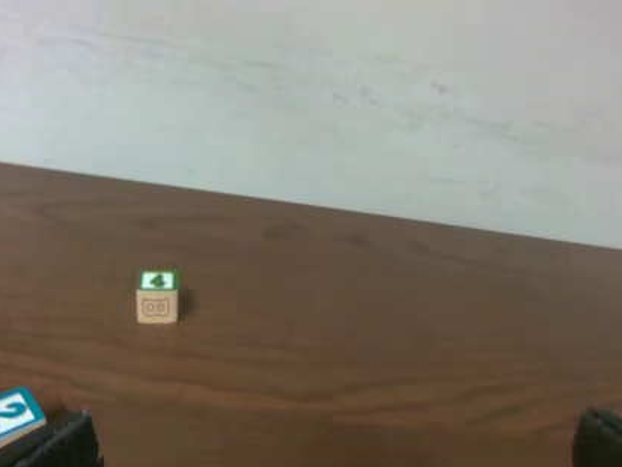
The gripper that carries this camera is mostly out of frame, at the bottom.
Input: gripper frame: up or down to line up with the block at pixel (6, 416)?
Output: Move the gripper down.
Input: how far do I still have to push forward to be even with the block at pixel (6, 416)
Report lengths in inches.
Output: Roughly 4.8 inches ahead of the tips.
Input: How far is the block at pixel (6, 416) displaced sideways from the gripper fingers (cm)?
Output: Something like 16.5 centimetres left.
